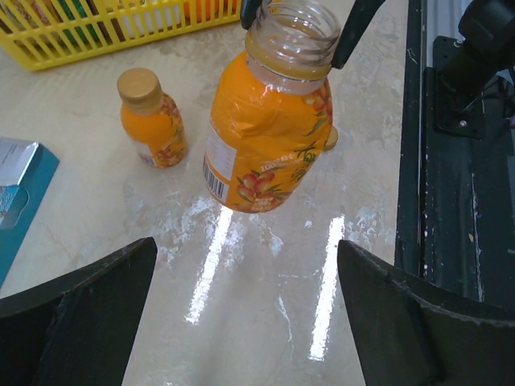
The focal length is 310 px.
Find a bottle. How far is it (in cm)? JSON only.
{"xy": [150, 117], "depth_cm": 31.9}
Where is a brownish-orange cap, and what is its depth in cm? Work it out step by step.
Position in the image: (140, 92)
Opposite edges: (133, 69), (147, 113)
Span in the image = sqrt((147 - 133)**2 + (113 - 69)**2) = 46 px
True span ~ 4.4 cm
Distance from the camera = focal length * true span / span in the image = 310 * 4.4 / 46 = 29.7 cm
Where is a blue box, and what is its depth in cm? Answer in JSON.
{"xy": [27, 164], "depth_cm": 34.1}
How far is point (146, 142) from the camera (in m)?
0.341
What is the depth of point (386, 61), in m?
0.505
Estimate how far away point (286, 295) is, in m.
0.342
